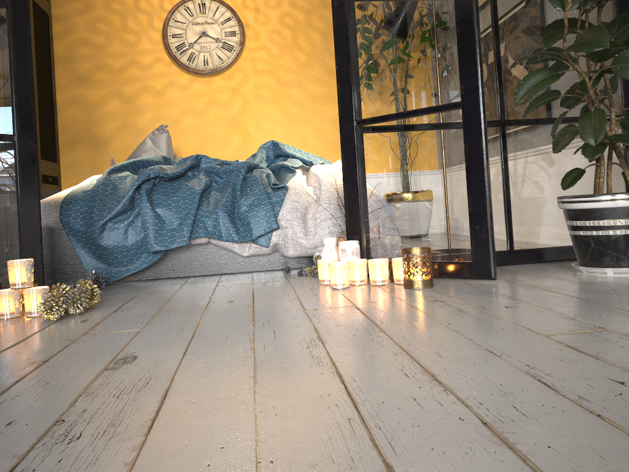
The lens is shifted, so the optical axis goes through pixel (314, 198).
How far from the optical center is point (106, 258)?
2635 millimetres

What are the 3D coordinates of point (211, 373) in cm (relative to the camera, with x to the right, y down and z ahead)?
(-20, 34, 107)

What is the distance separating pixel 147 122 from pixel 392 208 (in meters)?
3.27

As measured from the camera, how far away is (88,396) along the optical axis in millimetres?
970

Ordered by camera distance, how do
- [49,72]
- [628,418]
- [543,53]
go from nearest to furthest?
[628,418]
[543,53]
[49,72]

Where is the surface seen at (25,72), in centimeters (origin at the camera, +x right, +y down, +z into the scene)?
(-116, -51, 218)

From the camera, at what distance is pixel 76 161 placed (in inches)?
188

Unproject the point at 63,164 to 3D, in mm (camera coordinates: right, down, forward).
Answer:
(-2199, -302, 4762)

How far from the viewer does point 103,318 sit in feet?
5.74

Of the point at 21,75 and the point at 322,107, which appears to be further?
the point at 322,107

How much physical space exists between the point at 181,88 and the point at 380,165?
10.3ft

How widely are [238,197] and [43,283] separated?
94 cm

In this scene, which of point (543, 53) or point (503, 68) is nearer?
point (543, 53)

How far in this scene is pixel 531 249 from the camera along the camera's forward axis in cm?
243

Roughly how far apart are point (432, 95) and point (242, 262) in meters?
1.29

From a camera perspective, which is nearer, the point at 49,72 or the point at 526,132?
the point at 526,132

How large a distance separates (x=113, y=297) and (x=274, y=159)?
1.42m

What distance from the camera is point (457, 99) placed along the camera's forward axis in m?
2.04

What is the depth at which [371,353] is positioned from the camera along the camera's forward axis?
114 cm

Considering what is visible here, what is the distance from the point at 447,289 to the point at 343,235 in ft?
2.40

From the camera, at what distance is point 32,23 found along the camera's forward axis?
4.30 m

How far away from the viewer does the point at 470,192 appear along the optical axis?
2.00 meters

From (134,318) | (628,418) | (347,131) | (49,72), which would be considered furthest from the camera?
(49,72)
